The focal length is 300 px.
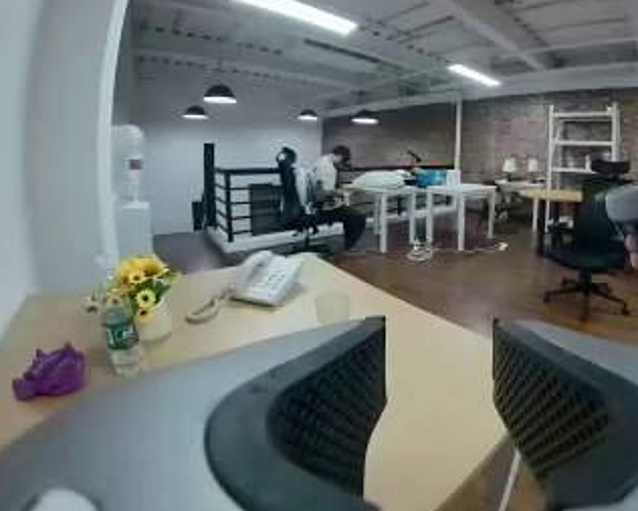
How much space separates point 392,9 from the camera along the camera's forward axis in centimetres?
277.2

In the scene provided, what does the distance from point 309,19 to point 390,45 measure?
2.246 meters

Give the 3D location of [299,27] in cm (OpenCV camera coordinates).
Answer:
(-43.9, -277.9, 326.4)

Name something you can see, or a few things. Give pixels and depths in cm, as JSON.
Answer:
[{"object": "cup", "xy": [334, 308], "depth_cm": 67.1}]

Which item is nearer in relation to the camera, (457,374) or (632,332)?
(457,374)

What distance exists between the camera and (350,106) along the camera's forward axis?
18.280ft

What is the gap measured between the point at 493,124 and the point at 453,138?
81.4 centimetres

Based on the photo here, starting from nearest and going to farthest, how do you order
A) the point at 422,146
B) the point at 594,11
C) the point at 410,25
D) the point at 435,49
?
the point at 594,11 < the point at 410,25 < the point at 435,49 < the point at 422,146

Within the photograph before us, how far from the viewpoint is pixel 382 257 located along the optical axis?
3.421m

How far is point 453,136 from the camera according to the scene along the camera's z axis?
485.2 cm

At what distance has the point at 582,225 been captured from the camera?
1.729m

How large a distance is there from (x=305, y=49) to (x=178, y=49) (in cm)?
206.2

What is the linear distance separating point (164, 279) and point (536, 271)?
3.080m

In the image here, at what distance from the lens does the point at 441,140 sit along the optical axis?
4.986 metres

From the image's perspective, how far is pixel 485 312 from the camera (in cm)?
208.4

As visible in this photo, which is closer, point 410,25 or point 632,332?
point 632,332

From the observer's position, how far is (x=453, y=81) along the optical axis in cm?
449.9

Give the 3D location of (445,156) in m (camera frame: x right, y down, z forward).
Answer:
(2.248, -1.786, 5.020)
